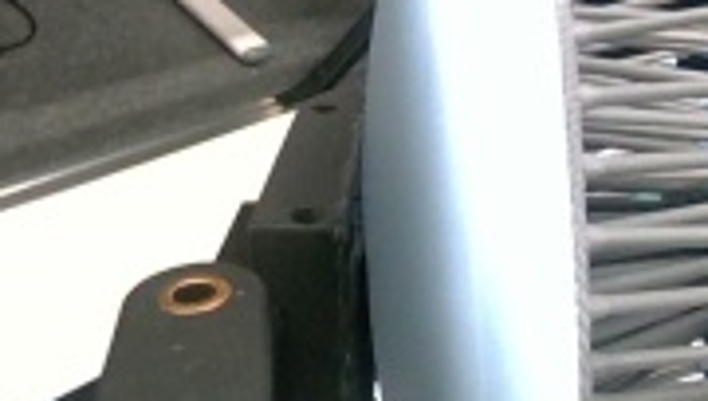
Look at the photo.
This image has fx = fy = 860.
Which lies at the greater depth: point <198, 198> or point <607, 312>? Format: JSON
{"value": "point <198, 198>"}
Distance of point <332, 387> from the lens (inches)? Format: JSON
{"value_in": 3.3}
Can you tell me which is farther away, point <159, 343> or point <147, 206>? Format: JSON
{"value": "point <147, 206>"}
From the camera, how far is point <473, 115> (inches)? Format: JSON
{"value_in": 2.8}
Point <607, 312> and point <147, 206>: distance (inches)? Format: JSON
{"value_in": 15.0}
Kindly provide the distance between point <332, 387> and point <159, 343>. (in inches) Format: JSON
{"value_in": 0.8}
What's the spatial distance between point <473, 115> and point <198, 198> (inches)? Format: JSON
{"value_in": 15.4}
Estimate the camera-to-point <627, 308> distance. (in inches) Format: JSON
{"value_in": 3.1}
